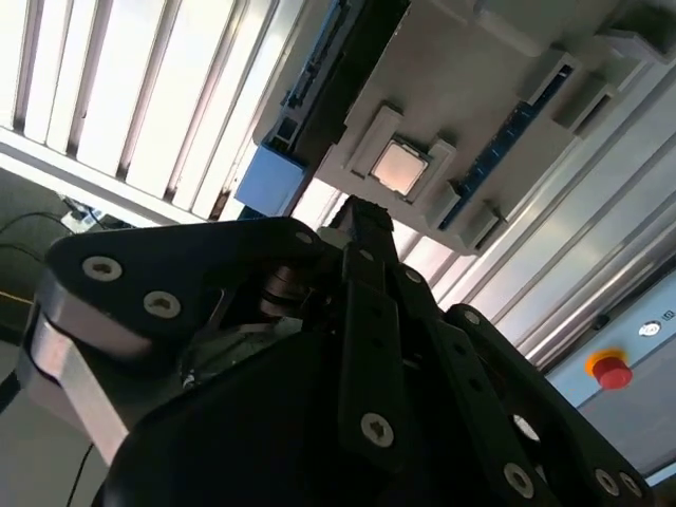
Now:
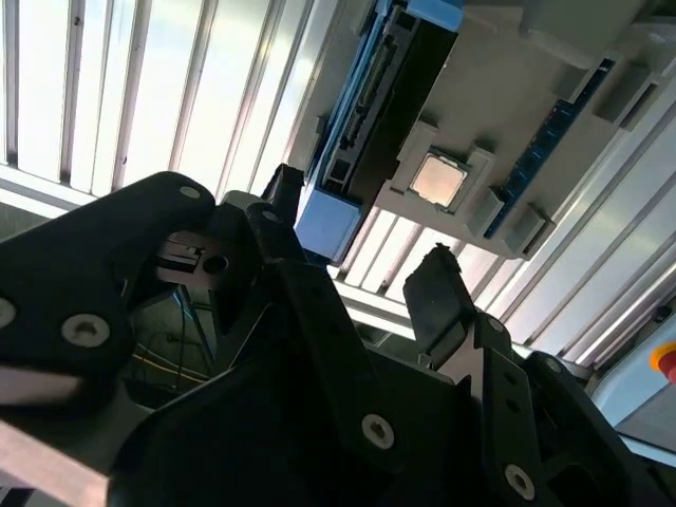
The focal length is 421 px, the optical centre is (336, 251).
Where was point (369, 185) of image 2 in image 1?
[315, 147]
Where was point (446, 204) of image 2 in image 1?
[405, 192]
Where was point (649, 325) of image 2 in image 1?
[587, 333]
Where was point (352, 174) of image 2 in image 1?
[298, 135]
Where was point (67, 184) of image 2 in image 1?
[20, 132]
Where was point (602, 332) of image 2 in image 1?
[545, 336]
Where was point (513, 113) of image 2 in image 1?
[477, 110]
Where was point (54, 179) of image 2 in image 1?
[7, 125]
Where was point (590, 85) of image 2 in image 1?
[550, 88]
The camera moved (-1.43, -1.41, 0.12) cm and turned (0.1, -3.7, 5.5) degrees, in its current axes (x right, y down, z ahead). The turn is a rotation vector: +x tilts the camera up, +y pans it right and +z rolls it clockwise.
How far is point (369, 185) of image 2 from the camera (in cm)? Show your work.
Same point in image 1: (315, 147)
Lens distortion: small
With the camera's turn undone = (315, 147) rotated by (-0.1, 3.7, -5.5) degrees = (332, 149)
Shift in x = 332 − 369 = -37 px
Pixels from centre = 332 − 336 = -4 px
Depth = (focal length × move right − pixels from centre × move ahead) ÷ shift = (421 × (-1.43) − (-4) × 0.12) ÷ (-37) = (-602.03 − (-0.48)) ÷ (-37) = -601.55 ÷ (-37) = 16.3 cm
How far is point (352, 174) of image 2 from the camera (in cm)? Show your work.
Same point in image 1: (298, 135)
Lens distortion: small
With the camera's turn undone = (298, 135) rotated by (-0.1, 3.7, -5.5) degrees = (314, 139)
Shift in x = 314 − 352 = -38 px
Pixels from centre = 314 − 336 = -22 px
Depth = (focal length × move right − pixels from centre × move ahead) ÷ shift = (421 × (-1.43) − (-22) × 0.12) ÷ (-38) = (-602.03 − (-2.64)) ÷ (-38) = -599.39 ÷ (-38) = 15.8 cm
